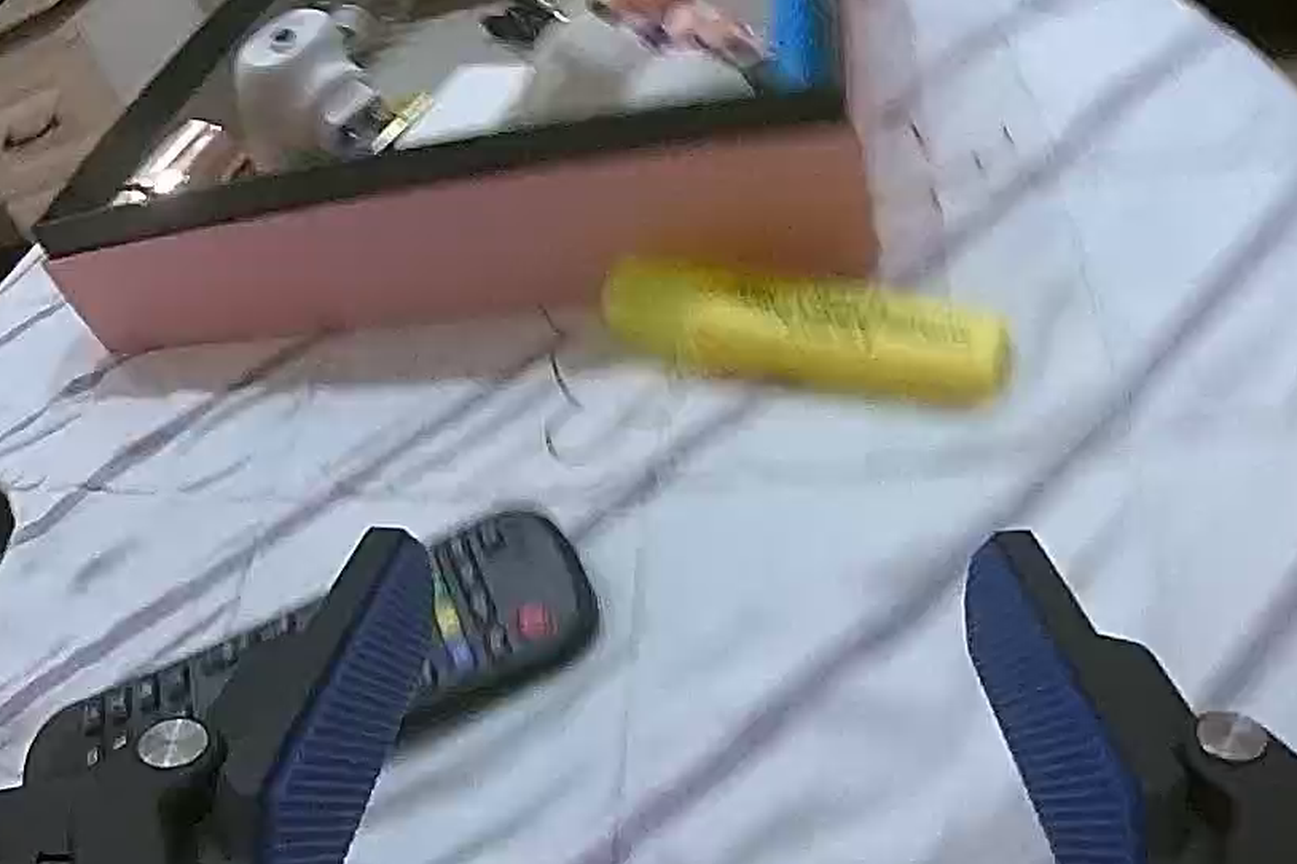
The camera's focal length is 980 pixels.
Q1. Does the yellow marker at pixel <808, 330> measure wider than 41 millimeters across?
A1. nope

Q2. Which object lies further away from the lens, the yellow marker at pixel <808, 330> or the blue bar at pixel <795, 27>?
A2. the blue bar

